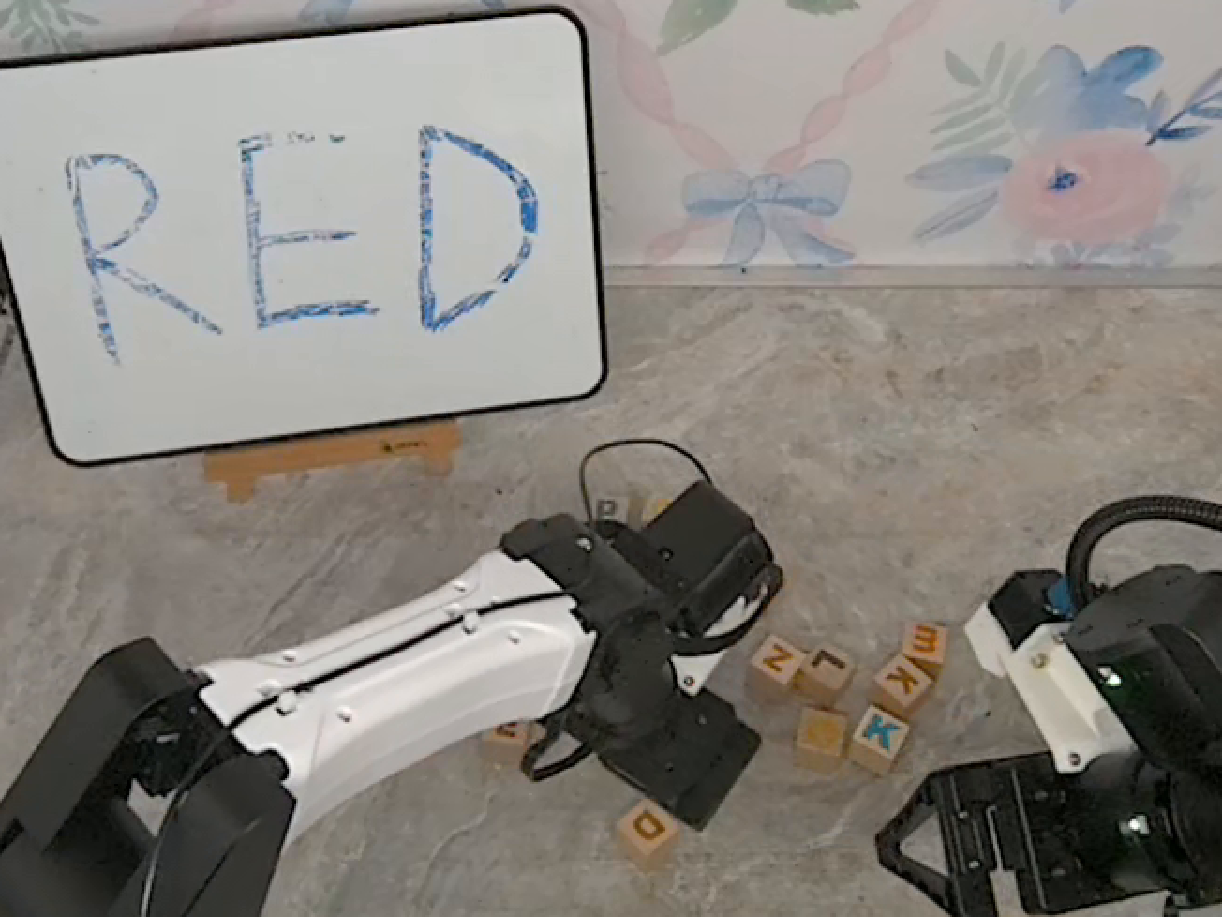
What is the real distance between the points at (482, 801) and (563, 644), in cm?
36.9
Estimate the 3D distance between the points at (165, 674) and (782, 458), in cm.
69.3
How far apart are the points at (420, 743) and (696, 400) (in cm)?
64.0
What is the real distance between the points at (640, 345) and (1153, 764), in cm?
69.4
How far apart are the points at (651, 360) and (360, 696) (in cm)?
67.9
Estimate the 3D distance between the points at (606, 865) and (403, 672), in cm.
41.8
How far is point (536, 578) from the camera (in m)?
0.626
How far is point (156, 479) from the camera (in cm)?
109.4
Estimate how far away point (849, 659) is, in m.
0.973
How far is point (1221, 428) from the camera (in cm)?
114.1
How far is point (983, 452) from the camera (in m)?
1.123
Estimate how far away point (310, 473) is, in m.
1.096
